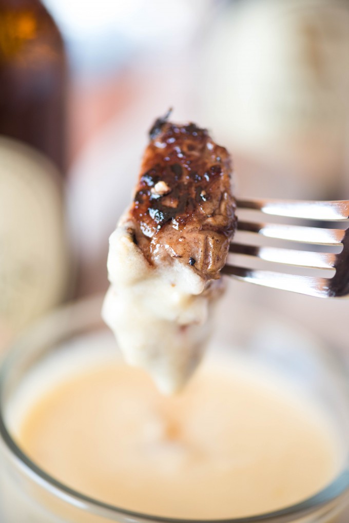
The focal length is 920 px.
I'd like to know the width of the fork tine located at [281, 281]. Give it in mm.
4 millimetres wide.

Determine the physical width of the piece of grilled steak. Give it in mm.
Probably around 28 millimetres.

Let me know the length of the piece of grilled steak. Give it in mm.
around 65 millimetres

